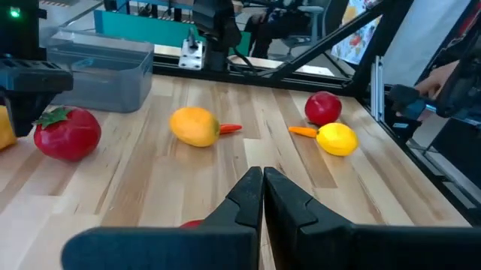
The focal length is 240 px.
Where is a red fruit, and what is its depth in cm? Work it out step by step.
Position in the image: (68, 133)
Opposite edges: (66, 160), (69, 108)
Apparent size = sqrt((69 - 66)**2 + (160 - 108)**2) = 52 px
Real size ~ 6.2 cm
Distance from the camera = focal length * real size / apparent size = 240 * 6.2 / 52 = 28.6 cm
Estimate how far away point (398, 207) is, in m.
0.345
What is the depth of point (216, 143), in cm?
38.8
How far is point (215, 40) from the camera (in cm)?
51.1
